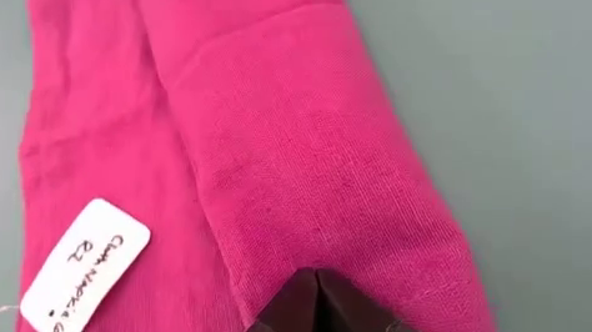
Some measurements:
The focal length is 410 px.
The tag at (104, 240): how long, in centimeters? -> 5.0 centimeters.
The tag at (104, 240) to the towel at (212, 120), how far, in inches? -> 2.2 inches.
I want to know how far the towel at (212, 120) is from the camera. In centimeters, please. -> 13.5 centimeters.
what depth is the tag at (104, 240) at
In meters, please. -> 0.142 meters.
